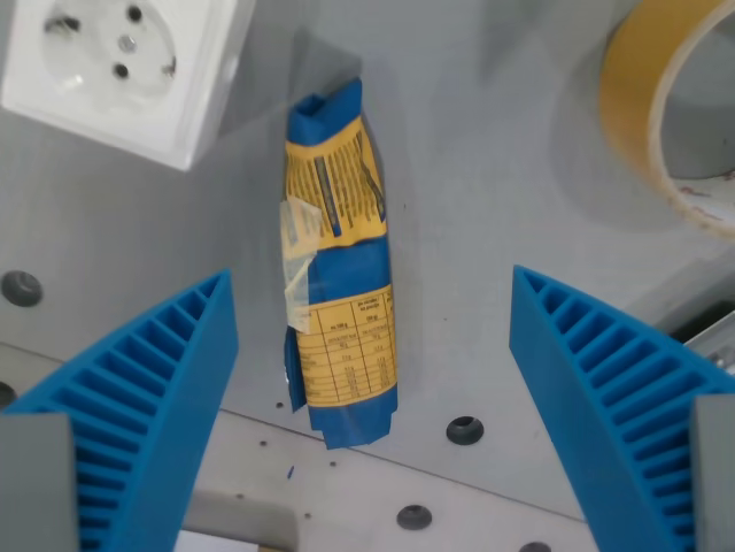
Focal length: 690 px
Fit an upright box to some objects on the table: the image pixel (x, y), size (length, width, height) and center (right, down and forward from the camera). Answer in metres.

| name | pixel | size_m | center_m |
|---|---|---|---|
| blue yellow snack wrapper | [340, 344] | [0.148, 0.044, 0.036] | [-0.011, 0.000, 0.278] |

